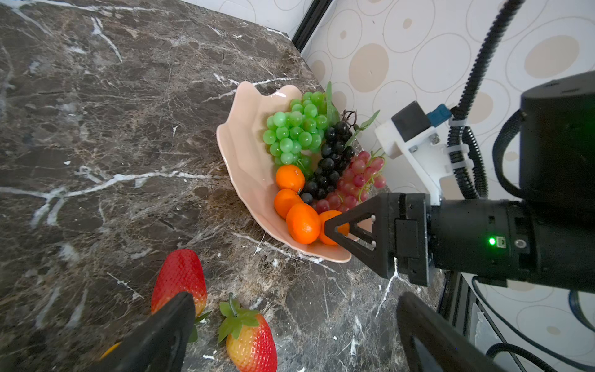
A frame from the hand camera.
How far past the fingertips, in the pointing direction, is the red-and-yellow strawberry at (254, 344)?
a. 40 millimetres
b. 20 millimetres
a

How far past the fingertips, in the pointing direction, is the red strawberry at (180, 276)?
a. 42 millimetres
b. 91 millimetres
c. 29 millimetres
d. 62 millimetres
d

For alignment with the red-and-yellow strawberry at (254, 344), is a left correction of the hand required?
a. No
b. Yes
b

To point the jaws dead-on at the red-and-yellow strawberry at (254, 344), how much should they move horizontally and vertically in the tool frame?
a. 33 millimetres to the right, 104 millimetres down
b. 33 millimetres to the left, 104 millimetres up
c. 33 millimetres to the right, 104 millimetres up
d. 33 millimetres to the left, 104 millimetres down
d

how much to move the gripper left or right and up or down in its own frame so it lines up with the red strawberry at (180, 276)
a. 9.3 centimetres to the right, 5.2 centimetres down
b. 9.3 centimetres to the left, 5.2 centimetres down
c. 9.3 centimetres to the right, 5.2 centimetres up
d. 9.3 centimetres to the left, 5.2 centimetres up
b

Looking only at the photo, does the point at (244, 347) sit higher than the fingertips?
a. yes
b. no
b

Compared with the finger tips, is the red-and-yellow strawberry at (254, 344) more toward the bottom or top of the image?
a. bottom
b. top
a

